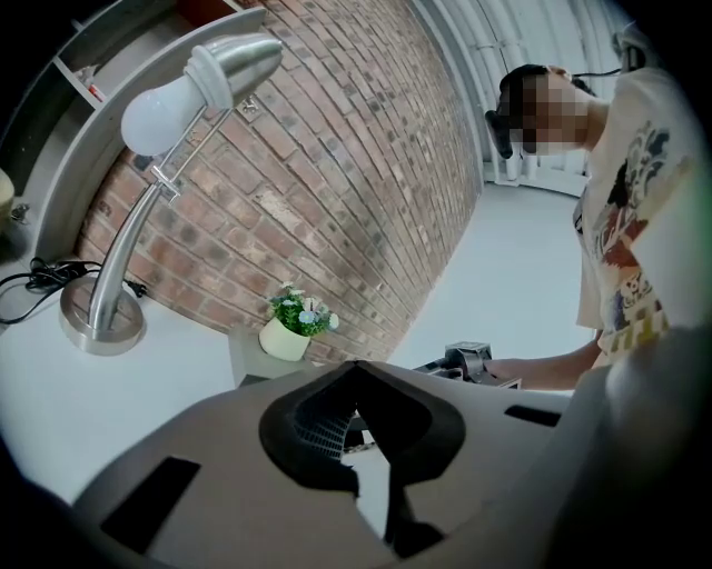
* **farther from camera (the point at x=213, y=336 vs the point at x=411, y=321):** point at x=411, y=321
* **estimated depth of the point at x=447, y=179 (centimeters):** 81.3
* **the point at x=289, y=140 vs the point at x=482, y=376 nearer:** point at x=482, y=376
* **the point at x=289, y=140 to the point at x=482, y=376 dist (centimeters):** 59.6
